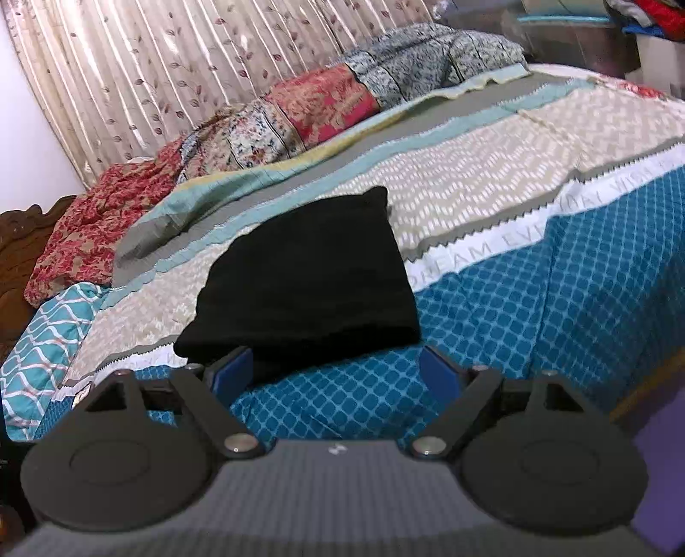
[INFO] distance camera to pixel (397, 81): 73.6 centimeters.
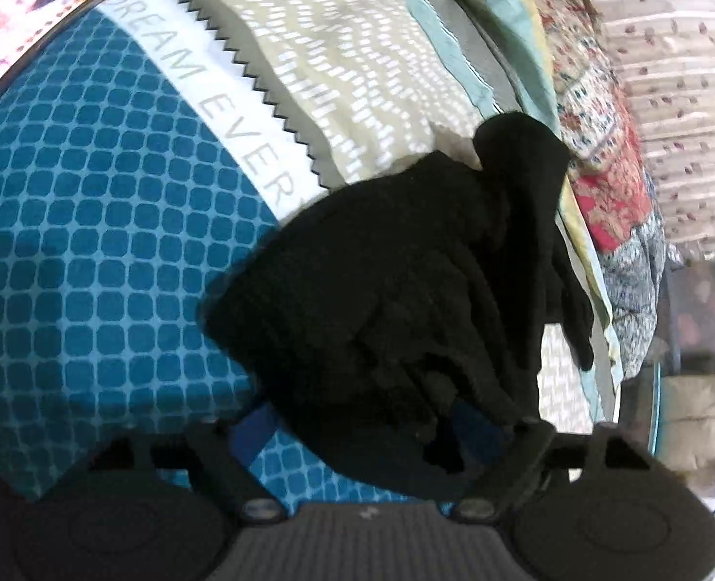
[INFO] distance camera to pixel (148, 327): 11.3 centimeters.
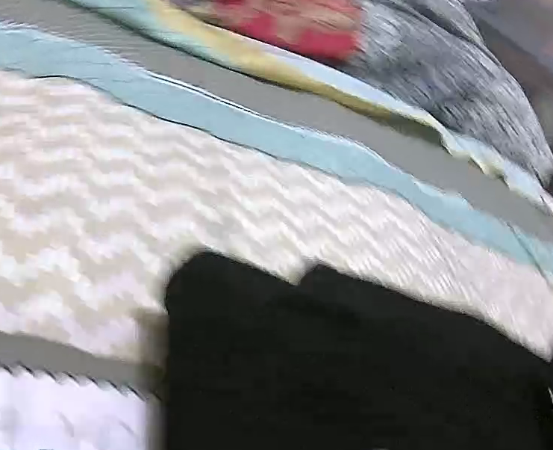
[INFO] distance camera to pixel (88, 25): 52.9 centimeters.
